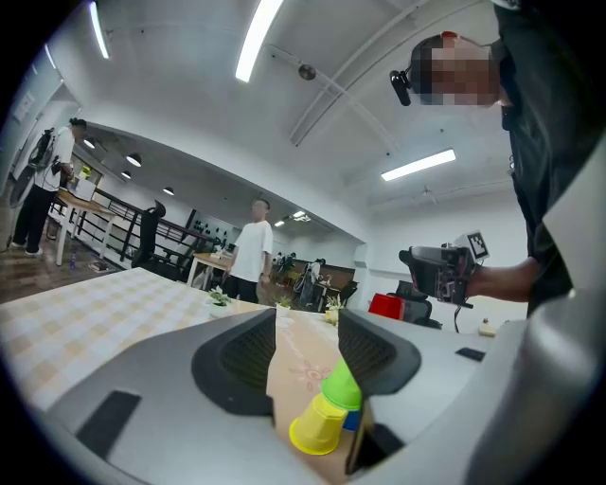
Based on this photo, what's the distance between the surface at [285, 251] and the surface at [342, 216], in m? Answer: About 2.781 m apart.
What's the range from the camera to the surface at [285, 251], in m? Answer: 5.346 m.
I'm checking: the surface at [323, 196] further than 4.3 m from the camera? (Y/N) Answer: N.
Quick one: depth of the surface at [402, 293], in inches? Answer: I'd say 48.0 in.
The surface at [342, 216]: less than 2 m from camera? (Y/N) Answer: N.
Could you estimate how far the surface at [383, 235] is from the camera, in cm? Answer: The camera is 349.6 cm from the surface at [383, 235].
